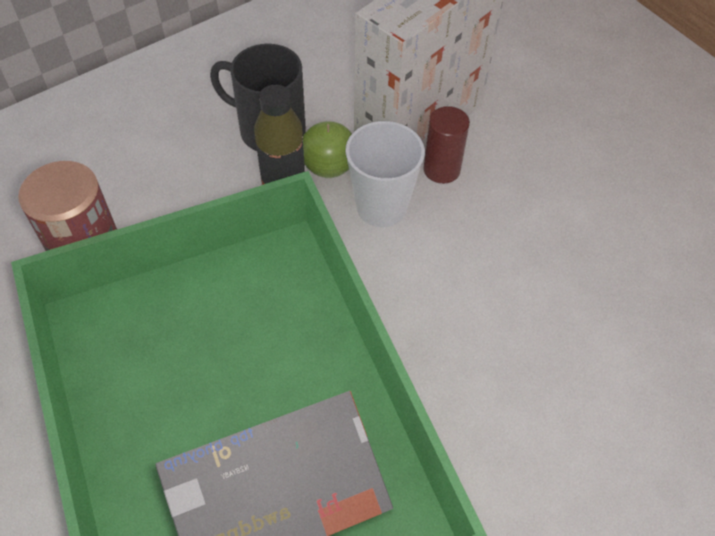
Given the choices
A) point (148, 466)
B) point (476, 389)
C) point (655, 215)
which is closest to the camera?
point (148, 466)

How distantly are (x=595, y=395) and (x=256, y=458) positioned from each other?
1.111 feet

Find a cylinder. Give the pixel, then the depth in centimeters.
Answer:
(446, 144), 85.1 centimeters

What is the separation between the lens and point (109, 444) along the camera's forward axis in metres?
0.73

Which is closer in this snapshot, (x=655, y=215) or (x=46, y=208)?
(x=46, y=208)

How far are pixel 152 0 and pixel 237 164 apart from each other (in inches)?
16.40

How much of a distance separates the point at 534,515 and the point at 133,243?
457mm

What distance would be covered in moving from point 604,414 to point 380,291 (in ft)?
0.82

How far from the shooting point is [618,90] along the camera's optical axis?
0.99 meters

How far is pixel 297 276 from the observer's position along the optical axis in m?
0.83

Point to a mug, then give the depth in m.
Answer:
(256, 76), 0.922 m

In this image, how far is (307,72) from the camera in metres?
1.00

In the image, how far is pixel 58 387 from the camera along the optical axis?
733 mm

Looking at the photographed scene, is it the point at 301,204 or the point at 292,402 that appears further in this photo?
the point at 301,204

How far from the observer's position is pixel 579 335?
0.80 metres

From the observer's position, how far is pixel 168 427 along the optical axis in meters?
0.74

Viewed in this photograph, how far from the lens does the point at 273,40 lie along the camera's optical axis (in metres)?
1.03

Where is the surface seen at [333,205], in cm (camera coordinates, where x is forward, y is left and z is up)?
(88.8, 2.6, 6.9)

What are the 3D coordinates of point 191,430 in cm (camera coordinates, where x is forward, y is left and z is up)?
(74.0, 15.4, -15.1)
